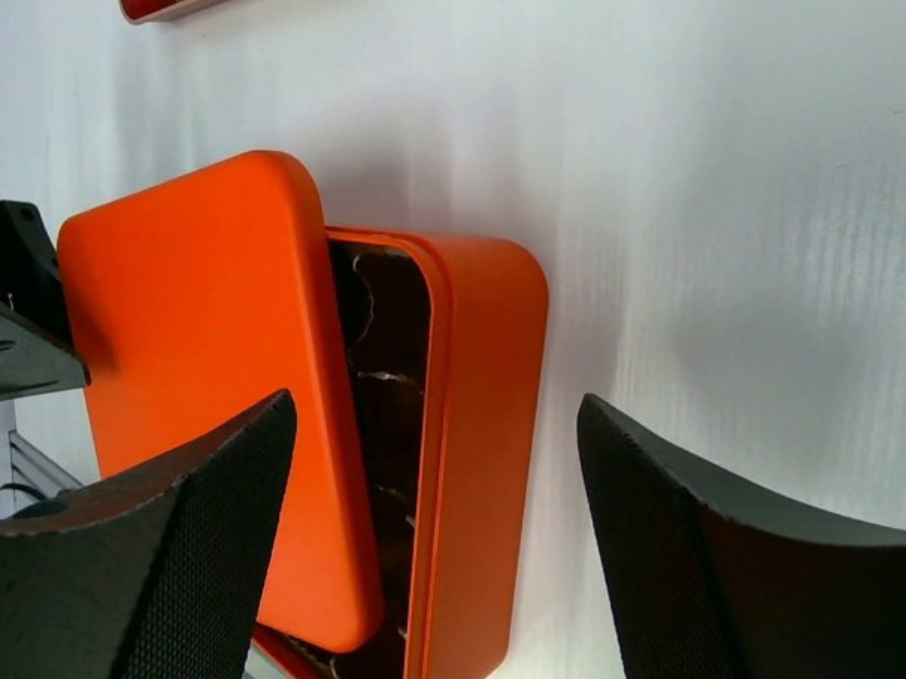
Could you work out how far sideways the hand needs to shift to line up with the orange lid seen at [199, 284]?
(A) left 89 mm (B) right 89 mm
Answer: A
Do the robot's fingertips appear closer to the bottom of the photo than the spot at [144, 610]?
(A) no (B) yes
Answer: A
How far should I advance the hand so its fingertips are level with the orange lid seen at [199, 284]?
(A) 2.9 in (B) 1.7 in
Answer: A
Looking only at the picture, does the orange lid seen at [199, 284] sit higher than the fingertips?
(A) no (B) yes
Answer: B
